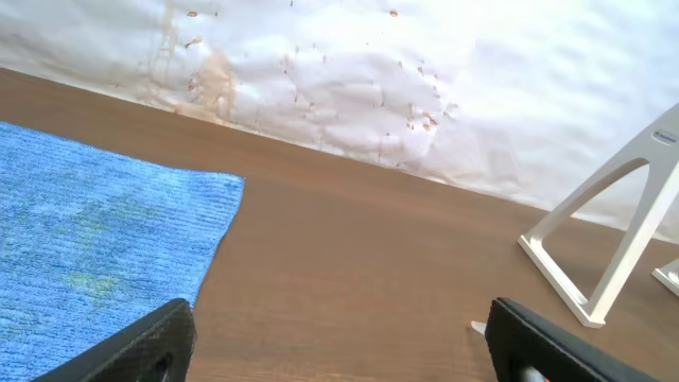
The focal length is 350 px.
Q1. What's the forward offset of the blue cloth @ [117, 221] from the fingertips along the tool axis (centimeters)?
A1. The blue cloth @ [117, 221] is 18.9cm ahead.

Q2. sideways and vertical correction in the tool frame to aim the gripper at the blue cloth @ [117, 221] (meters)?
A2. Shift 0.213m left and 0.092m down.

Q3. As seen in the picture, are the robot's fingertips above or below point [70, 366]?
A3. The robot's fingertips appear above point [70, 366] in the picture.

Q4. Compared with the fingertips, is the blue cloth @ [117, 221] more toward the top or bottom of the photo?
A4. The blue cloth @ [117, 221] is closer to the top edge than the fingertips.

